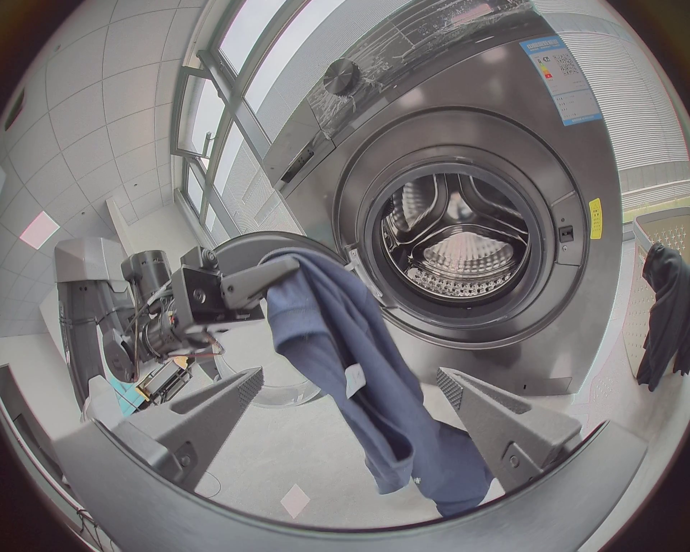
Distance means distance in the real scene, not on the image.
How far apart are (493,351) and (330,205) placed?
467 millimetres

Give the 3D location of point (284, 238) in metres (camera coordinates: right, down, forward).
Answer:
(-0.123, -0.073, 0.360)

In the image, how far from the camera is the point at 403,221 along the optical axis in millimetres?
612

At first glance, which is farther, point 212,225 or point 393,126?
point 212,225

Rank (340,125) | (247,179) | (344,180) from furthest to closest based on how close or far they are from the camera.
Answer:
(247,179), (344,180), (340,125)

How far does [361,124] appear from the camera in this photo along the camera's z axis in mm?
232

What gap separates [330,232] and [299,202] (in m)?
0.102

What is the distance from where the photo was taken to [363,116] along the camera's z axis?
22.1 cm

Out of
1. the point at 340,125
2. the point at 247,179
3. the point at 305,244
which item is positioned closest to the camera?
the point at 340,125

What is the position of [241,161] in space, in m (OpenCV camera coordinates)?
(-1.048, -1.145, 1.546)

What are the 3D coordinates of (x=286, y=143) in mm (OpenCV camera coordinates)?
(-120, -267, 320)

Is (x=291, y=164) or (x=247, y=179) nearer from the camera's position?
(x=291, y=164)

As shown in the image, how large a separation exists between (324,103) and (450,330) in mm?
499

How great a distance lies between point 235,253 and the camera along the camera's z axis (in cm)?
33.8

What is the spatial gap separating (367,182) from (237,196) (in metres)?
2.267

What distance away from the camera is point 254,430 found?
70.5cm

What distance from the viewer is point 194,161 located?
79.06 inches

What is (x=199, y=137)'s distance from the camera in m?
1.676

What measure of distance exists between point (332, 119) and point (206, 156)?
8.706 ft

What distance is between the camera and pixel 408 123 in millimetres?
202

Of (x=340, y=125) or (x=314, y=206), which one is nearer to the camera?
(x=340, y=125)

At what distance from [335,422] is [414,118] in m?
0.879

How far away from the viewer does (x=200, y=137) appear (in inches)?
66.01
